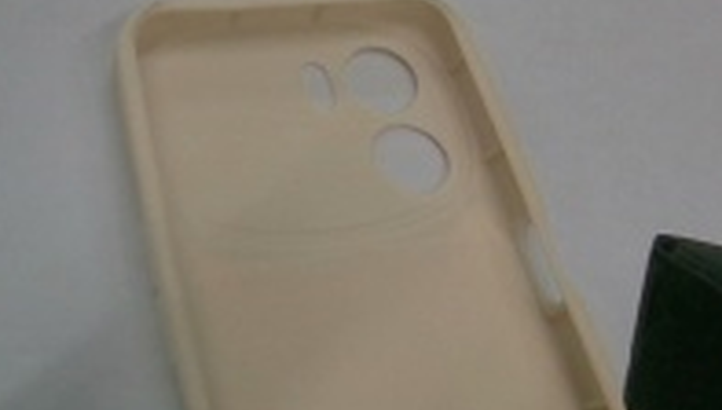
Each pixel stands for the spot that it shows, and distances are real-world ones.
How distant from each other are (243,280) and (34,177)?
0.154ft

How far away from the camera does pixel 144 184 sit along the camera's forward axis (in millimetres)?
159

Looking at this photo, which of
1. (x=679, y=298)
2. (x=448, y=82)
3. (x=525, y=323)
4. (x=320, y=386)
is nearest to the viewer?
(x=679, y=298)

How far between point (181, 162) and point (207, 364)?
0.043 meters

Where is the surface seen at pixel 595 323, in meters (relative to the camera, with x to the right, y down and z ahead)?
(0.049, 0.026, 0.186)

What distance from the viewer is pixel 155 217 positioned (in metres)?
0.157

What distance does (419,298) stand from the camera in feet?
0.562

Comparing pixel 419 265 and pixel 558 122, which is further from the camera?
pixel 558 122

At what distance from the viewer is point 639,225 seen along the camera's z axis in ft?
0.663

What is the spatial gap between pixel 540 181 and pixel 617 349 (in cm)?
4.1

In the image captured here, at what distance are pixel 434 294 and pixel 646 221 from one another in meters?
0.061

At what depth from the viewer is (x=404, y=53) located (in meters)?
0.198

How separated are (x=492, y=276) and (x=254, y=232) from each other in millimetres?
53

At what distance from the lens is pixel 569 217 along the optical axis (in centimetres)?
19.6

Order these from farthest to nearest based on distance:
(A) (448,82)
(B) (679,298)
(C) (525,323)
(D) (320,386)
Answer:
(A) (448,82), (C) (525,323), (D) (320,386), (B) (679,298)

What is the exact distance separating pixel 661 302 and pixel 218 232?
89 mm

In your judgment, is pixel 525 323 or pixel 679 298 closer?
pixel 679 298

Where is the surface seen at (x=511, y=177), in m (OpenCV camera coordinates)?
(0.032, -0.006, 0.188)

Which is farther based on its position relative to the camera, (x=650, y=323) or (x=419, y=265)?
(x=419, y=265)

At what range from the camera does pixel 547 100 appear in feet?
0.685

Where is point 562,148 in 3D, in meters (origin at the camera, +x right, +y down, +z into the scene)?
(0.046, -0.013, 0.204)

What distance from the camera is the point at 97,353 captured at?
0.141m

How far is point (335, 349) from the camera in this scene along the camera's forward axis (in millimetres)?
159
